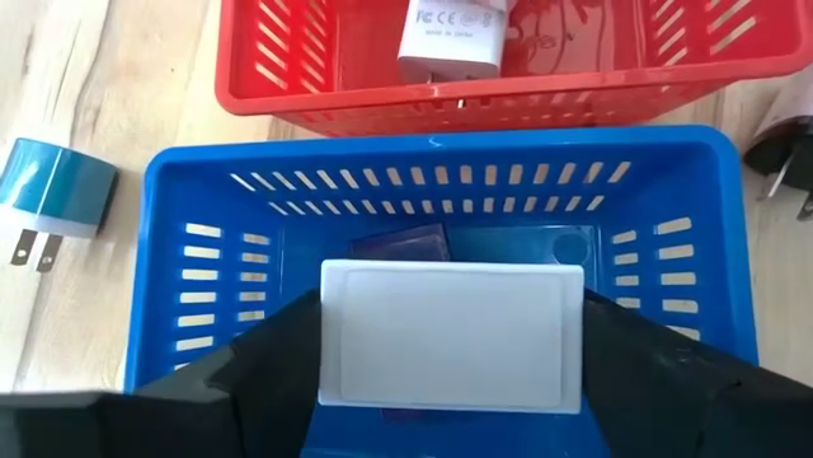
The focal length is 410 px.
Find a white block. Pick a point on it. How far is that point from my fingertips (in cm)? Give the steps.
Where the fingertips would meet: pixel (448, 305), depth ≈ 11.0 cm
White block: pixel (447, 333), depth ≈ 9.3 cm
Forward = object depth - fingertip depth = 9.3 - 11.0 = -1.7 cm
Right of the fingertips ≈ -0.2 cm
Down from the fingertips ≈ 0.4 cm
Total distance = sqrt(forward^2 + right^2 + down^2) = sqrt((-1.7)^2 + (-0.2)^2 + 0.4^2) = 1.8 cm
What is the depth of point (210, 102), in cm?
18.1
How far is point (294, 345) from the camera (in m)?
0.078
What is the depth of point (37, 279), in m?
0.184
